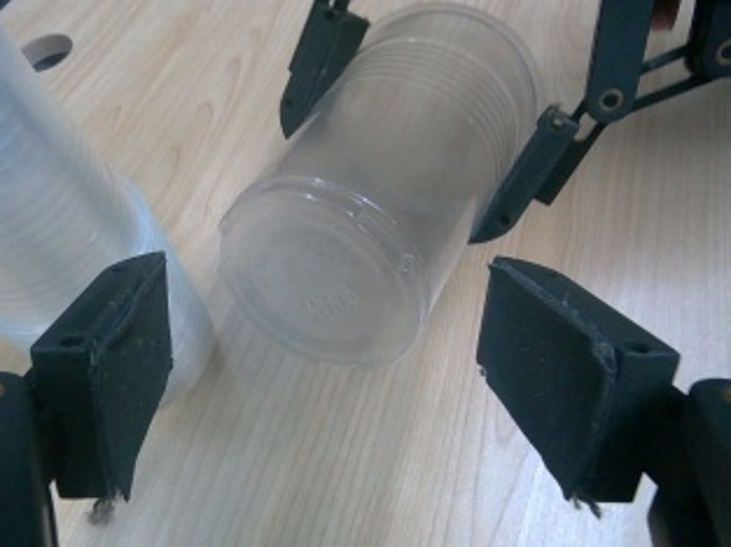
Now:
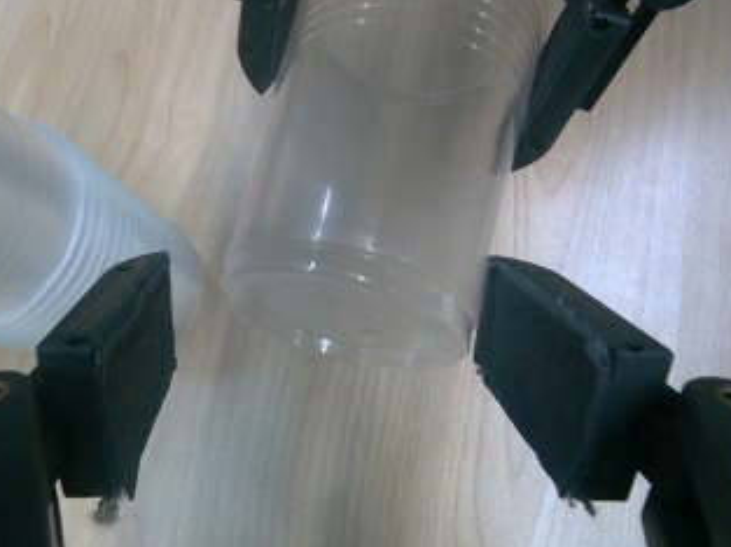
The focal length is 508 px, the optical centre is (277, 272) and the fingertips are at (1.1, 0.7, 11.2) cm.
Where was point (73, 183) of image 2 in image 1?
[134, 222]
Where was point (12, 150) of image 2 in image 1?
[92, 172]
